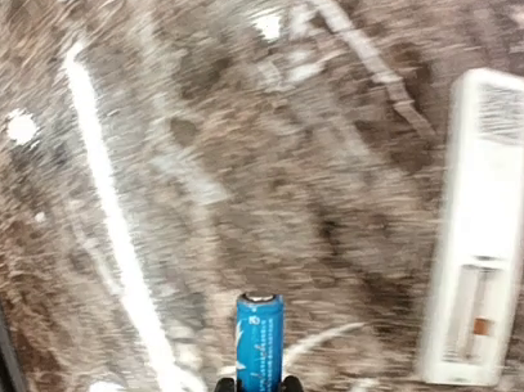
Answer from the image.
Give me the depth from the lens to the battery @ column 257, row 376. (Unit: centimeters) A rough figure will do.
9 centimeters

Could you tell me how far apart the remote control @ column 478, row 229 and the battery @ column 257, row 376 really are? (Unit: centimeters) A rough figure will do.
14 centimeters

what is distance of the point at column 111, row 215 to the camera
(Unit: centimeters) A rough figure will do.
21 centimeters

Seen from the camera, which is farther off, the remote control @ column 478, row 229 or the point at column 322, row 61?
the point at column 322, row 61

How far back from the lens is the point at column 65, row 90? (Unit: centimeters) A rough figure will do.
21 centimeters

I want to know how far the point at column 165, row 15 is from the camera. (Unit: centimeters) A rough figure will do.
21 centimeters

